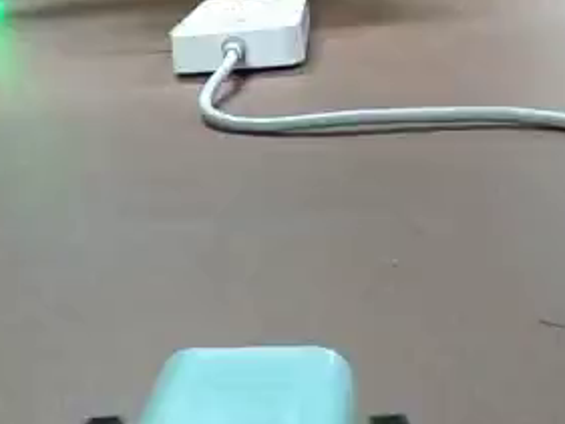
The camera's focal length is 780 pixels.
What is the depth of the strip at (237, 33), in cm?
50.1
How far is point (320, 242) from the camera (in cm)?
26.6
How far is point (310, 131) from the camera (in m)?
0.38
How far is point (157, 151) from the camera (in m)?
0.37
